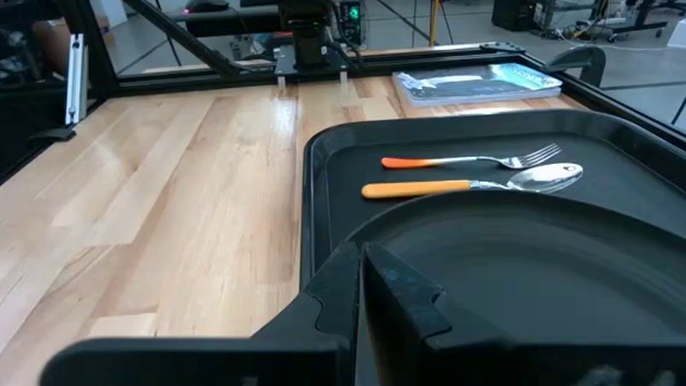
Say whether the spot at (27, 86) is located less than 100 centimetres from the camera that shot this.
yes
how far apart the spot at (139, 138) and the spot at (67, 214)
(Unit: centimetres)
I'd say 17.2 centimetres.
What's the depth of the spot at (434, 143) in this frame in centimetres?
I'd say 45.8 centimetres.
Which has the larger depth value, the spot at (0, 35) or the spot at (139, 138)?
The spot at (0, 35) is the farther one.
